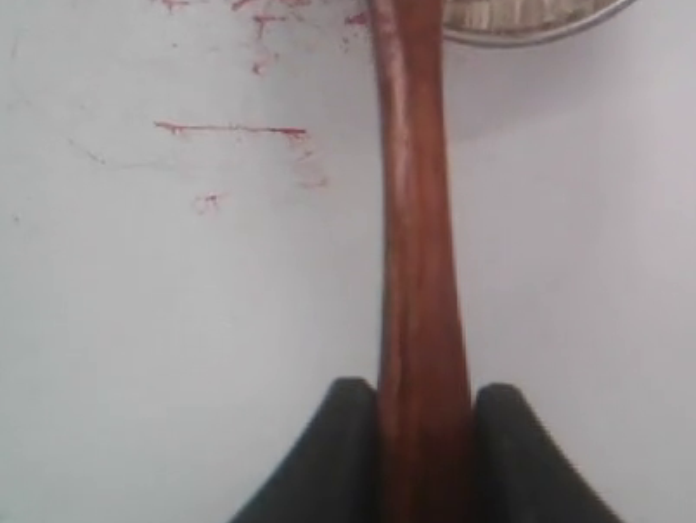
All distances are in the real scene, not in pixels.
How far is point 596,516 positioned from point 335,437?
3.2cm

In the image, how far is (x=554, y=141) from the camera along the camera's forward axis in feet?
1.05

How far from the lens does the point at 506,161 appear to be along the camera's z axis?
12.47 inches

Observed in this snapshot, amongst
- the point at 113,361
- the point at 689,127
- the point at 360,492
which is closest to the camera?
the point at 360,492

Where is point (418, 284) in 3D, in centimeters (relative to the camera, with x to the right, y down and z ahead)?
(0.8, 0.3, 10.0)

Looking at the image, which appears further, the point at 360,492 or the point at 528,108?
the point at 528,108

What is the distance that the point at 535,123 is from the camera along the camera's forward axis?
317 millimetres

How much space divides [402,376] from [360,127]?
0.20 m

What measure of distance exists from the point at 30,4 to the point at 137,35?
0.03 meters

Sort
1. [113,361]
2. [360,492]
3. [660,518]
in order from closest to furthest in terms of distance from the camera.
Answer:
[360,492]
[113,361]
[660,518]

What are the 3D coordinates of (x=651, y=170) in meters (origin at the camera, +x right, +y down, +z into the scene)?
(0.124, -0.037, 0.340)

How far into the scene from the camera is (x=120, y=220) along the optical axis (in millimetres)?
278

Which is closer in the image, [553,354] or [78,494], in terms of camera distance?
[78,494]

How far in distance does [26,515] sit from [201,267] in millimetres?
99

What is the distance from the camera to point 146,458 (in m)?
0.30

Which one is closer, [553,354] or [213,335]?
[213,335]

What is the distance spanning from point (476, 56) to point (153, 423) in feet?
0.56

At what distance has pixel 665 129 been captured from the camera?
336mm

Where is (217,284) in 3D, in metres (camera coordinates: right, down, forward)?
(-0.044, 0.008, 0.294)

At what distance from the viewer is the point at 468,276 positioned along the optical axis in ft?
1.07

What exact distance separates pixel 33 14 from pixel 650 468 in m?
0.31

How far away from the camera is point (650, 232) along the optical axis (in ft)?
1.14

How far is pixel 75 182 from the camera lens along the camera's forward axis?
0.27 metres
